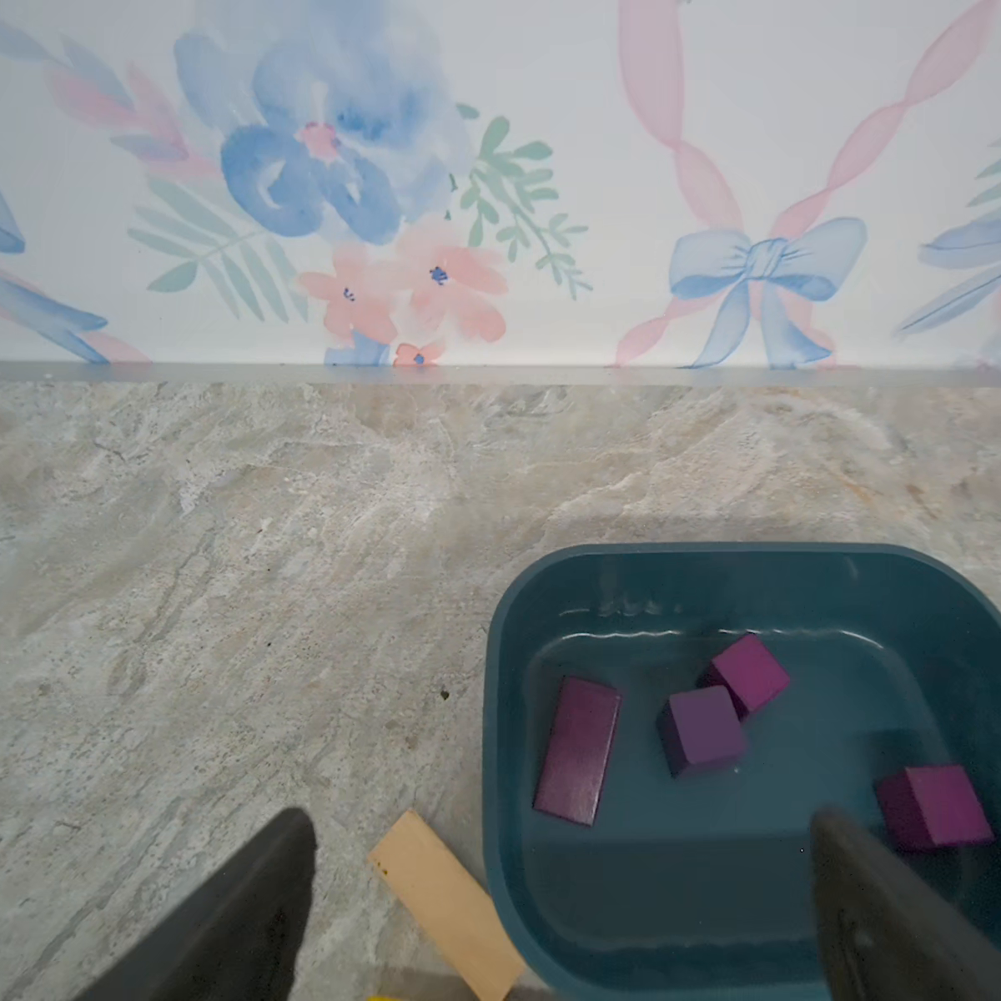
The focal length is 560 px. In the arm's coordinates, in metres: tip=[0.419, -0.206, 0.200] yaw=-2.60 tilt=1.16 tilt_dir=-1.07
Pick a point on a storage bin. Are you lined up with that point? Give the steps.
Storage bin: at (495, 693)
Where the gripper would land, going straight down: (529, 928)
Offset right in the image ≈ -0.018 m
Offset up in the image ≈ 0.067 m
Image right, in the arm's axes = (cos(yaw), sin(yaw)) = (cos(-2.60), sin(-2.60)) = (-0.857, -0.516)
Image up, in the arm's axes = (-sin(yaw), cos(yaw)) = (0.516, -0.857)
Move = offset right * image right + offset up * image up = -0.018 * (-0.857, -0.516) + 0.067 * (0.516, -0.857) = (0.050, -0.048) m
Goal = tip + move = (0.419, -0.206) + (0.050, -0.048) = (0.469, -0.254) m
Distance to move = sqrt(0.050^2 + (-0.048)^2) = 0.069 m
Lined up (within 0.02 m)? 0.069 >= 0.02, so no
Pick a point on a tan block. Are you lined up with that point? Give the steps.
Tan block: at (448, 902)
Where the gripper would land, going straight down: (529, 928)
Offset right in the image ≈ -0.033 m
Offset up in the image ≈ 0.007 m
Image right, in the arm's axes = (cos(yaw), sin(yaw)) = (cos(-2.60), sin(-2.60)) = (-0.857, -0.516)
Image up, in the arm's axes = (-sin(yaw), cos(yaw)) = (0.516, -0.857)
Move = offset right * image right + offset up * image up = -0.033 * (-0.857, -0.516) + 0.007 * (0.516, -0.857) = (0.032, 0.011) m
Goal = tip + move = (0.419, -0.206) + (0.032, 0.011) = (0.451, -0.195) m
Distance to move = sqrt(0.032^2 + 0.011^2) = 0.034 m
Lined up (within 0.02 m)? 0.034 >= 0.02, so no
